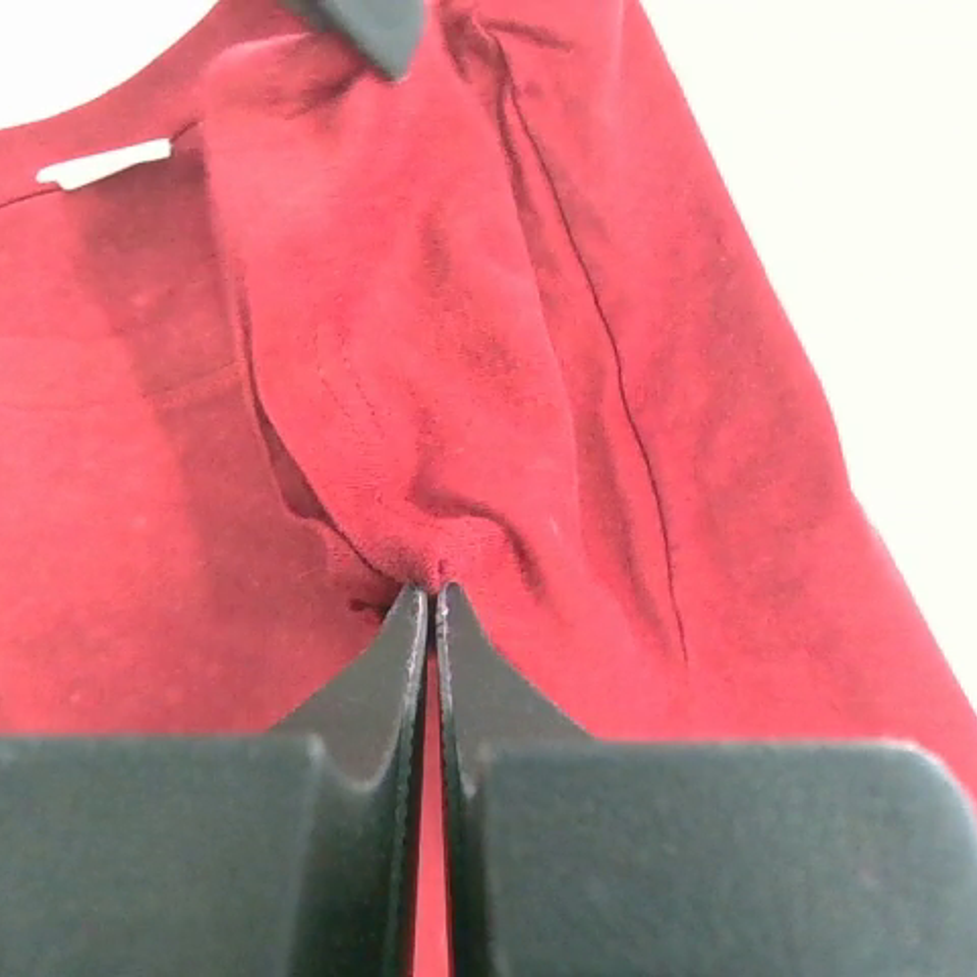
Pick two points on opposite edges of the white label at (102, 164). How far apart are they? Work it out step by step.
Actual size ≈ 3.7 cm
Edge pixels: (42, 182), (169, 146)
Apparent size = √((169 - 42)² + (182 - 146)²) = 132 px
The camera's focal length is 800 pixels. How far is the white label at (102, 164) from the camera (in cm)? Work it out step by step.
Distance from the camera = focal length · actual size / apparent size = 800 · 3.7 / 132 = 22.4 cm
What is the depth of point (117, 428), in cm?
22.0
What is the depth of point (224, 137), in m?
0.175
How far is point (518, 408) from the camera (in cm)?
19.7
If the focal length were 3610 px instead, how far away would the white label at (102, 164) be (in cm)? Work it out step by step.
Distance from the camera = focal length · actual size / apparent size = 3610 · 3.7 / 132 = 101.2 cm
